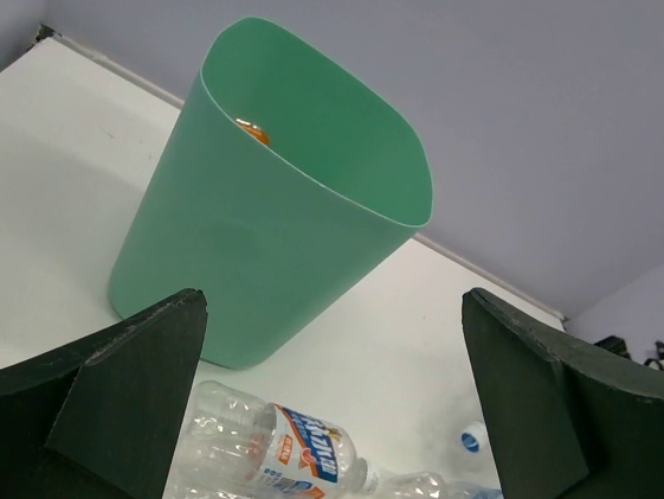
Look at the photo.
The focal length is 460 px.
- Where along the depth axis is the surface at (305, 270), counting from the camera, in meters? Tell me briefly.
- The surface at (305, 270) appears at a camera distance of 0.358 m.
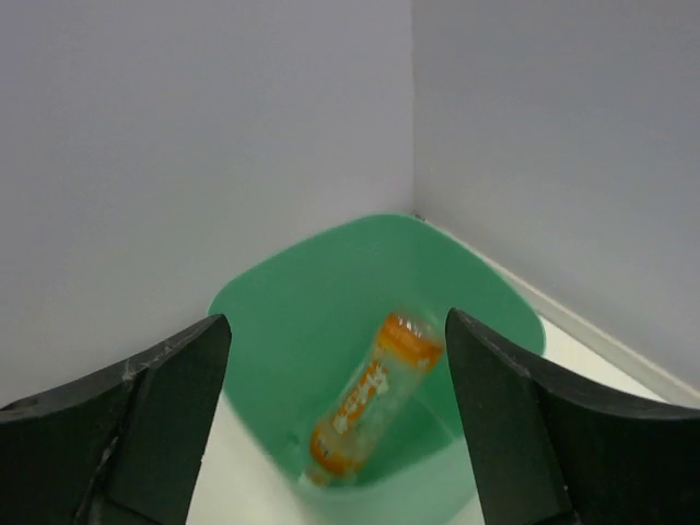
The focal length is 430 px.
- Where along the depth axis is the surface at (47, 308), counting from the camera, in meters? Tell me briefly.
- The surface at (47, 308) appears at a camera distance of 0.491 m.
